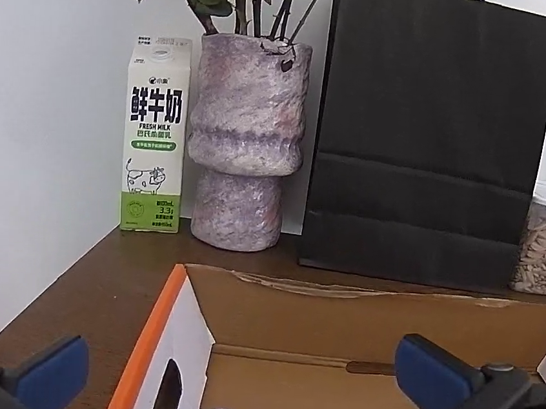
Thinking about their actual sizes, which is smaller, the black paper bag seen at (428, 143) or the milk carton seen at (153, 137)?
the milk carton

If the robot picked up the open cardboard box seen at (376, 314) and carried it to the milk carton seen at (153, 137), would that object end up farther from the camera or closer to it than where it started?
farther

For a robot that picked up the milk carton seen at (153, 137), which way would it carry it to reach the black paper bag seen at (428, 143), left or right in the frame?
right

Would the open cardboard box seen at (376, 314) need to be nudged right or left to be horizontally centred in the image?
left

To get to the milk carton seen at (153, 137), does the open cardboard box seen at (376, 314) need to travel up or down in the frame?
up

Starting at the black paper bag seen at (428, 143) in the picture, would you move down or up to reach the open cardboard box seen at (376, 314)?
down

